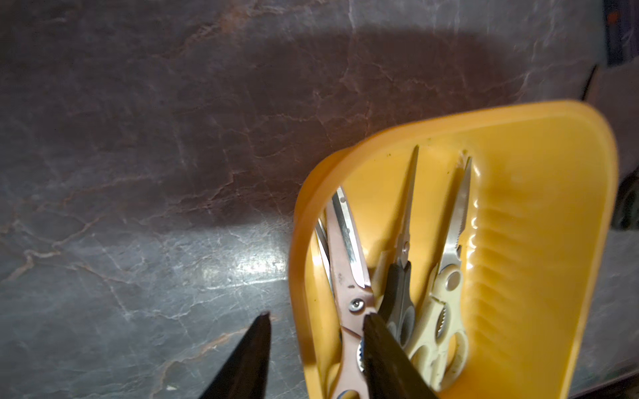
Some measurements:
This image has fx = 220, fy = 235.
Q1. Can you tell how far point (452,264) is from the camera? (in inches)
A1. 6.6 inches

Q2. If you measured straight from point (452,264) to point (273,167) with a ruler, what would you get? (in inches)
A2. 5.8 inches

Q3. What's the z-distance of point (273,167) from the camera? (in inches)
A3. 5.2 inches

